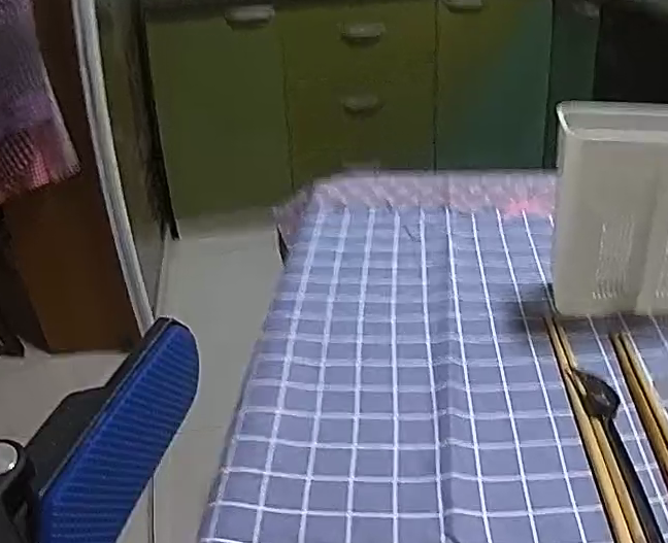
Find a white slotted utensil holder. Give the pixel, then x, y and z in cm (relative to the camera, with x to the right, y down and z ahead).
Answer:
[653,226], at (23.5, -2.8, 42.8)

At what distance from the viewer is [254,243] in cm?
203.6

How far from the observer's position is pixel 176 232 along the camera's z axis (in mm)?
2089

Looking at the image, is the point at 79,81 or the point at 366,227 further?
the point at 79,81

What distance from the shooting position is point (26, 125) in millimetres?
1161

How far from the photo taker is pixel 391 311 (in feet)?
1.701

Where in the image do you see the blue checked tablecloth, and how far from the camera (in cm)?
(423, 465), 38.0 cm

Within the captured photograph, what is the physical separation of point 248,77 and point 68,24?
2.364ft

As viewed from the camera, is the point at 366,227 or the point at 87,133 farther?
the point at 87,133

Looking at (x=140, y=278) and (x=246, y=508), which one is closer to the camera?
(x=246, y=508)

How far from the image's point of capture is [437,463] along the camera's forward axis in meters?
0.382

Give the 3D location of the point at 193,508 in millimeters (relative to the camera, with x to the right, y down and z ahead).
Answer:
(-293, 478, 1191)

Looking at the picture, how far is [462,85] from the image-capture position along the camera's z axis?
6.276 feet

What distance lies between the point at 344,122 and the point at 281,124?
7.74 inches

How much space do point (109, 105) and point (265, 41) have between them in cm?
58.2

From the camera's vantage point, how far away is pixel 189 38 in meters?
1.716

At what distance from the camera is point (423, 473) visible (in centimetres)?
37.5

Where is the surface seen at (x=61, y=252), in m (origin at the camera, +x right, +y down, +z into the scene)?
(-0.660, -0.019, 1.436)

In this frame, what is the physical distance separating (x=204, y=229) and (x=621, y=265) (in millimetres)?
1745

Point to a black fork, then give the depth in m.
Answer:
(602, 398), 0.401 m
